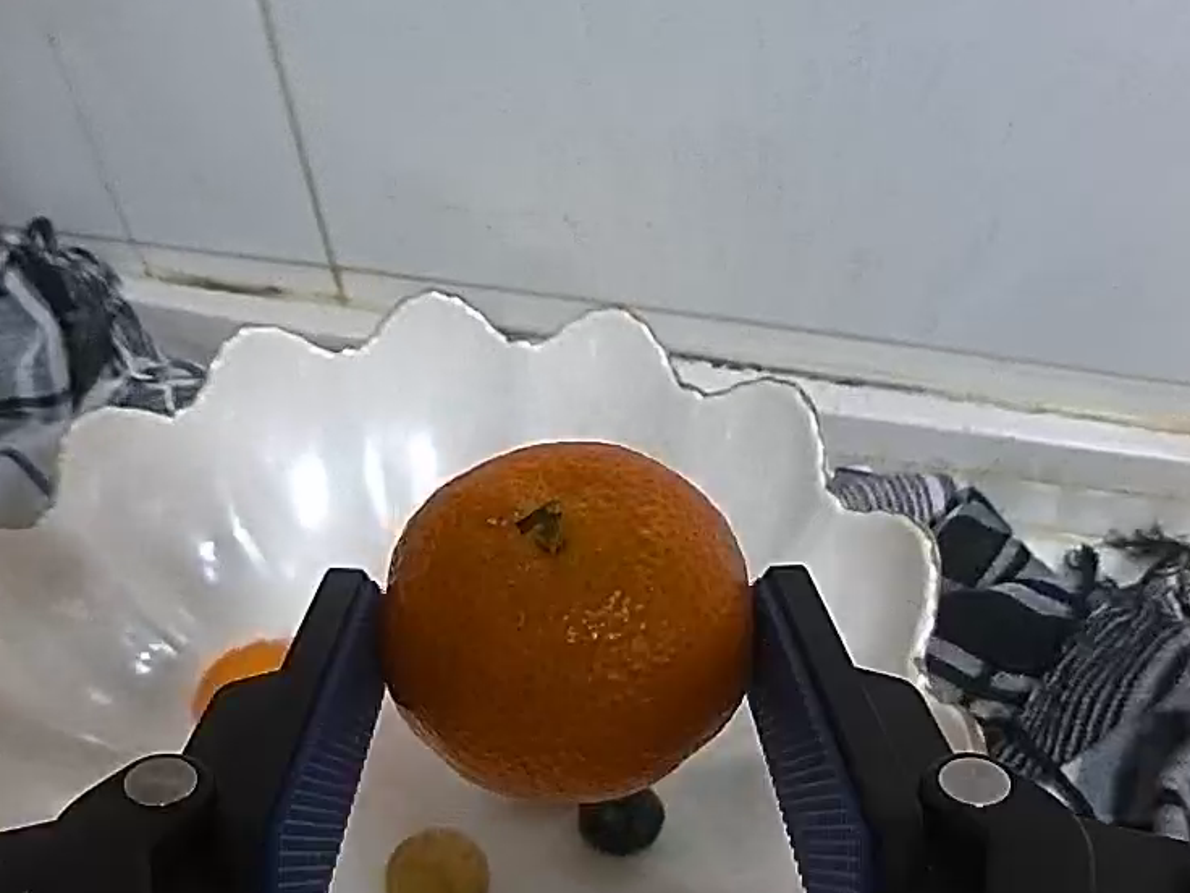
> Would it be incorrect to say the dark fruit at pixel (620, 824) sits farther from the lens than the large orange at pixel (566, 639)?
no
> Which side edge of the image does the dark fruit at pixel (620, 824) fail to be nearer to than the small yellow fruit at pixel (435, 880), left or right?
left
> Using a depth slice that isolates whichever of the dark fruit at pixel (620, 824) and the large orange at pixel (566, 639) is nearer, would the slice contain the large orange at pixel (566, 639)?
yes
> If y coordinates were measured upward from the bottom edge of the photo, which of the small yellow fruit at pixel (435, 880) or the large orange at pixel (566, 639) would have the smaller y?
the small yellow fruit
> In the camera's image, would moving the dark fruit at pixel (620, 824) straight to the left head it toward the small yellow fruit at pixel (435, 880)?
yes
